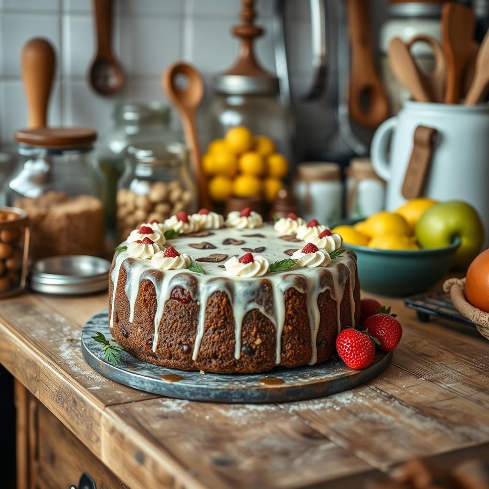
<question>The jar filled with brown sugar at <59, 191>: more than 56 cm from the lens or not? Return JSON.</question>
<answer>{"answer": true}</answer>
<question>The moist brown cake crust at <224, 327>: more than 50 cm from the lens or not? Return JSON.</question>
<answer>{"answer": true}</answer>
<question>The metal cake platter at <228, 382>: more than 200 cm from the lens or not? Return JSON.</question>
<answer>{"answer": false}</answer>
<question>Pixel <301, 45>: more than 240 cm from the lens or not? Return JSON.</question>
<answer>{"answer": false}</answer>
